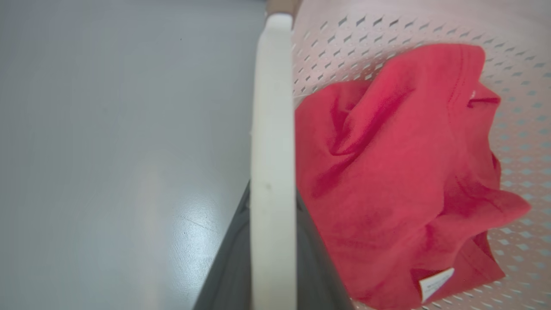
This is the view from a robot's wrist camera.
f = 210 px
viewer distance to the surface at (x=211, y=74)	8.5 in.
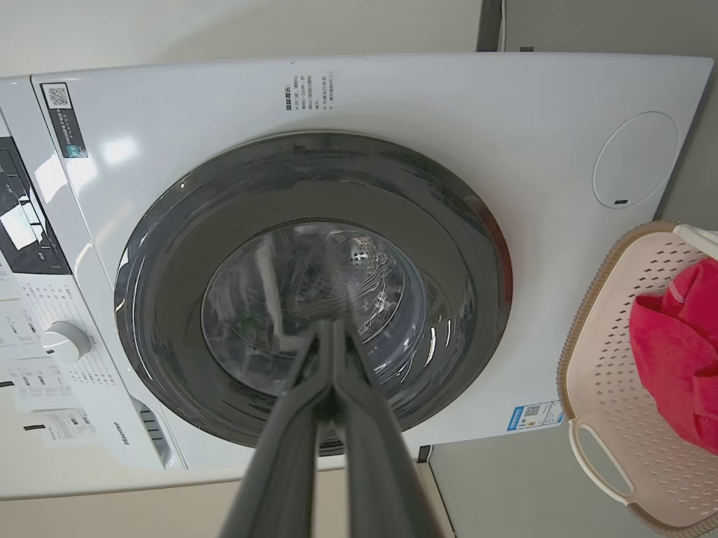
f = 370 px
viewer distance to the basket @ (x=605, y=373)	17.4 in.
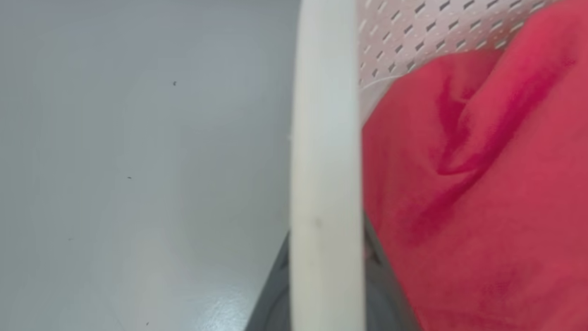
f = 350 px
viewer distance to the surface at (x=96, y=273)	8.5 in.
